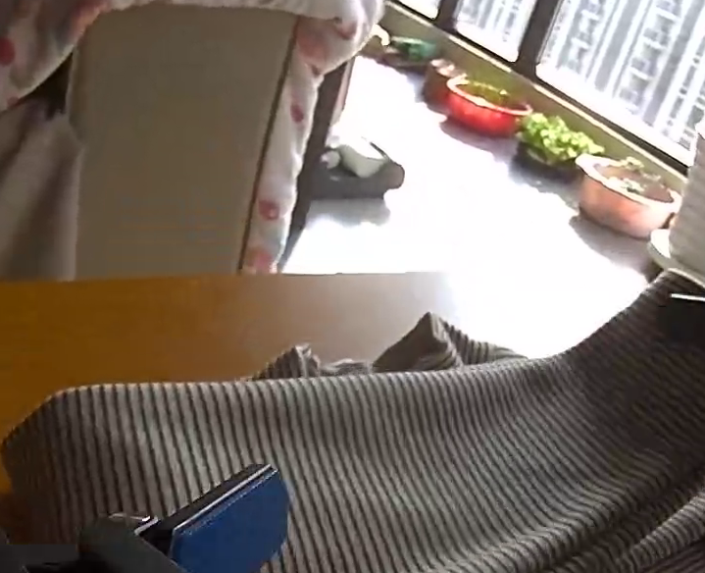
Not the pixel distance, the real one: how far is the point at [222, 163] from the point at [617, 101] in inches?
88.2
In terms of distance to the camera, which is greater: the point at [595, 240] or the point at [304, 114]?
point at [595, 240]
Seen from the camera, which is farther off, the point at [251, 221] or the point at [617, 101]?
point at [617, 101]
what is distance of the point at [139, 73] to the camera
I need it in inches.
27.0
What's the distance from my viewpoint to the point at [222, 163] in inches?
31.7
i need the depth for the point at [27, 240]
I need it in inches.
27.9
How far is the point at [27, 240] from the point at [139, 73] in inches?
7.9
